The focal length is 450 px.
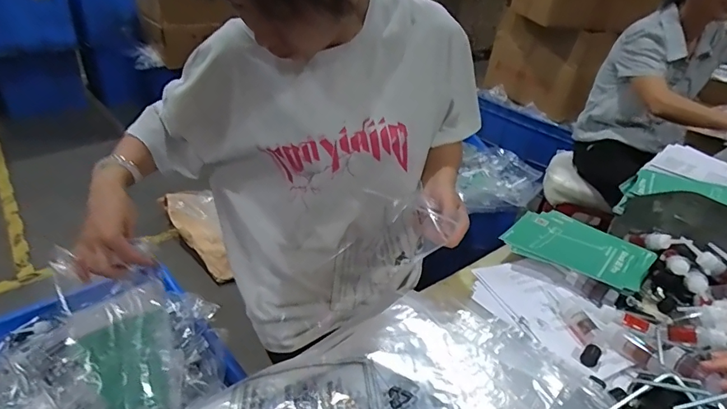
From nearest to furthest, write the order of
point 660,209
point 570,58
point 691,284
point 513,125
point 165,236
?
point 691,284 → point 660,209 → point 165,236 → point 570,58 → point 513,125

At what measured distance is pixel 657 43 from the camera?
129.8cm

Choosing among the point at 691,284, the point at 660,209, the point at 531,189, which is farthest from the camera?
the point at 531,189

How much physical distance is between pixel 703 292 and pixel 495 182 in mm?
989

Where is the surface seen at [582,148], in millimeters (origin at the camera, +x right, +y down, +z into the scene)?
(767, -197, 1578)

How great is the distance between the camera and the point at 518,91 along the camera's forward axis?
2487 millimetres

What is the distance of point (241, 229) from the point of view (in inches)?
31.53

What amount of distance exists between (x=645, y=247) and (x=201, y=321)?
2.851 ft

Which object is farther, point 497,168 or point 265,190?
point 497,168

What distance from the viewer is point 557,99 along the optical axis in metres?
2.24

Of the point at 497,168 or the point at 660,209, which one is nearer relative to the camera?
the point at 660,209

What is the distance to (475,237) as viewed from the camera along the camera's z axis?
5.005 feet

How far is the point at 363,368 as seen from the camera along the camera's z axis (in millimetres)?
542

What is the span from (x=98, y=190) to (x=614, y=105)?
1465mm

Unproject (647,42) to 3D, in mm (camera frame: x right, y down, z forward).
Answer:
(816, -466, 1294)

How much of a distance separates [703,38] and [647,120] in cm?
27.9

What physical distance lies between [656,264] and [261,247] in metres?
0.65

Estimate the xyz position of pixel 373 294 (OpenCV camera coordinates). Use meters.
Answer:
(0.014, 0.129, 0.647)

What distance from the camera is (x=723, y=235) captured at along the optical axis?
2.236 feet

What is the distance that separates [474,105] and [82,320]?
0.71m

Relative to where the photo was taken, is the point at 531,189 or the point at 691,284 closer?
the point at 691,284

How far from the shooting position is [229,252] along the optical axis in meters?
0.83

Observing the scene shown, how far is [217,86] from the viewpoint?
0.68m
